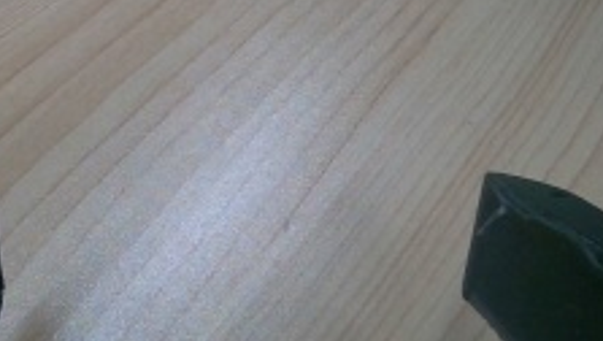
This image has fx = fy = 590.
The distance between the lens and the spot at <158, 71> is 15 cm.
In this image, the depth of the spot at <406, 198> is roughly 14 cm.
The camera is separated from the spot at <561, 225> by 9 cm.
From the lens, the spot at <390, 77> is about 16 cm away.
